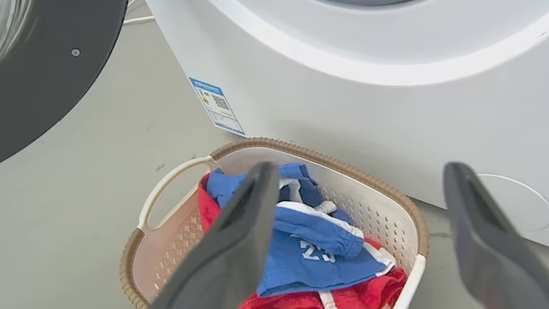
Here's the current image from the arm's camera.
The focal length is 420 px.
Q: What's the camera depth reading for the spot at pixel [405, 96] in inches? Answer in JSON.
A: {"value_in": 16.6}
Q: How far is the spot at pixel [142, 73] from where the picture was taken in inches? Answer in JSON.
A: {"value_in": 40.0}
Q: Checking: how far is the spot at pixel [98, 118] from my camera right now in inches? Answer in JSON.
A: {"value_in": 37.0}
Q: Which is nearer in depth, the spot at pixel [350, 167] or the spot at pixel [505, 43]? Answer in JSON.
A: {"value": "spot at pixel [505, 43]"}
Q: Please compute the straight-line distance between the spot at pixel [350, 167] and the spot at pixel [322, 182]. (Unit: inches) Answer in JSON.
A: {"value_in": 2.2}
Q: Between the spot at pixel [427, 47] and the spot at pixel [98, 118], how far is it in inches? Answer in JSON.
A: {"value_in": 29.7}
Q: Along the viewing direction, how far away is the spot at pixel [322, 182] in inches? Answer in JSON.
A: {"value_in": 20.4}
